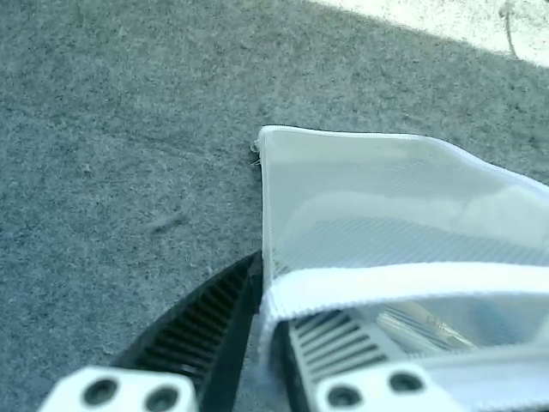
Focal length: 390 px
1. Check whether pixel [204, 33] lies at a greater depth than pixel [198, 361].
(A) Yes
(B) No
A
2. What's the depth to pixel [308, 165]?
(A) 4 centimetres
(B) 28 centimetres
(C) 7 centimetres
(D) 14 centimetres
B
3. What's the camera's distance to pixel [136, 166]?
(A) 29 centimetres
(B) 46 centimetres
A
